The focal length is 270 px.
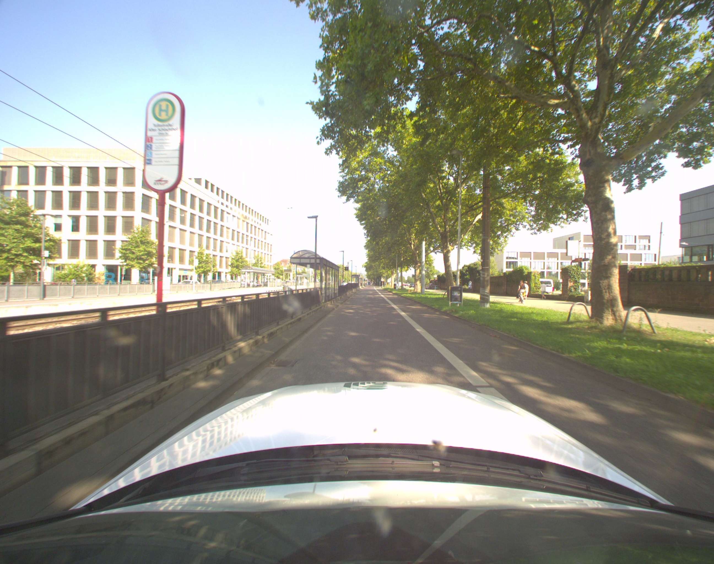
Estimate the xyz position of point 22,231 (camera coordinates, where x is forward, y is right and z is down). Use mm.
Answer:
(21322, -27094, -3869)

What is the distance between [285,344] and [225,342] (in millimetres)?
1740

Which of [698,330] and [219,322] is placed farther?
[698,330]

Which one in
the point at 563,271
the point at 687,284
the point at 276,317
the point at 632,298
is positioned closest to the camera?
the point at 276,317

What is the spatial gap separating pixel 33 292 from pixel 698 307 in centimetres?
3324

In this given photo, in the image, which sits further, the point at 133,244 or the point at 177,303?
the point at 133,244

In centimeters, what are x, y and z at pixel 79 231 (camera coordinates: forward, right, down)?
(4094, -4333, -738)

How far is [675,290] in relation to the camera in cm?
1363

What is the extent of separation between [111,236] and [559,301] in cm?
5745

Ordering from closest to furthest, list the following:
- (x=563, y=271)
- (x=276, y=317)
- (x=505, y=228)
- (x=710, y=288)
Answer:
(x=276, y=317) < (x=710, y=288) < (x=563, y=271) < (x=505, y=228)

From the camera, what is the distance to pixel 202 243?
57260mm

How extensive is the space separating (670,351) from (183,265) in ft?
201

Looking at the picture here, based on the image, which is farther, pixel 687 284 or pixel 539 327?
pixel 687 284

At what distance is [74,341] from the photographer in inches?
193

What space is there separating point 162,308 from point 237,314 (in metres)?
12.1

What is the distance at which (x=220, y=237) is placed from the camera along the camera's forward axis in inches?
2511

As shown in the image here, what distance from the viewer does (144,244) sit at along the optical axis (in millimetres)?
33839

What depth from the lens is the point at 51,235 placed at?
22.4 meters

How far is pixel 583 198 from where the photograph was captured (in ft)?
27.1

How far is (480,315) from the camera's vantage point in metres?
10.2

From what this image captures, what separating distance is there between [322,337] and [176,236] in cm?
5404

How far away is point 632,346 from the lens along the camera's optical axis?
5494 mm

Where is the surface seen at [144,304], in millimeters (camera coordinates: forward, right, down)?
(15820, -12877, 1418)
